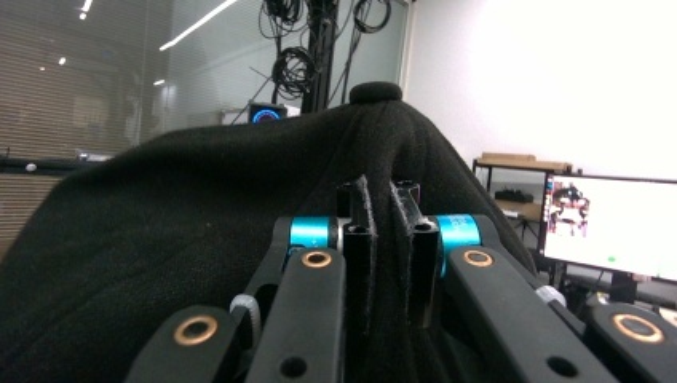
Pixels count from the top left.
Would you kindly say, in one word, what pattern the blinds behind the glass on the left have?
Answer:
Striped
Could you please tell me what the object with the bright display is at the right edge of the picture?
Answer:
A computer monitor
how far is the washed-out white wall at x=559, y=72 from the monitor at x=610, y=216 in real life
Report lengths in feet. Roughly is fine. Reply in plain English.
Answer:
Estimated: 6 feet.
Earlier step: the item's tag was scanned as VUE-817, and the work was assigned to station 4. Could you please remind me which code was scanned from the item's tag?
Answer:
VUE-817
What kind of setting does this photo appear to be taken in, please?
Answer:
An indoor office or lab
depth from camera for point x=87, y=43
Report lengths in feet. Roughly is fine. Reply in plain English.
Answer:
Roughly 6 feet from the viewpoint.
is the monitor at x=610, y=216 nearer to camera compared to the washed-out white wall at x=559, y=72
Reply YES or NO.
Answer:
YES
